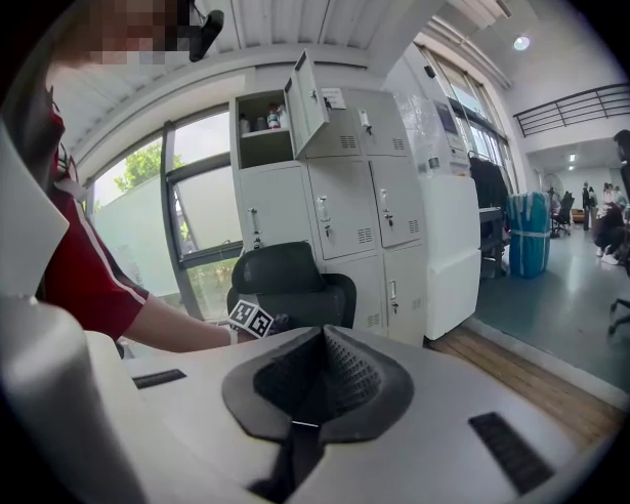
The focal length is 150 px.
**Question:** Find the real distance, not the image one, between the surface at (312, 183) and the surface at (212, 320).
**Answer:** I'd say 162.1 cm.

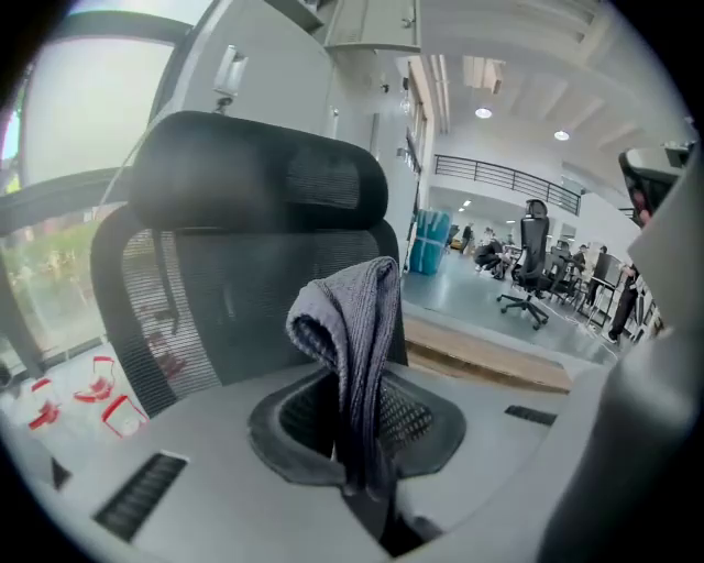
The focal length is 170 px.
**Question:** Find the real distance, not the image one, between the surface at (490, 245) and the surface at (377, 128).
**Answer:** I'd say 321.7 cm.

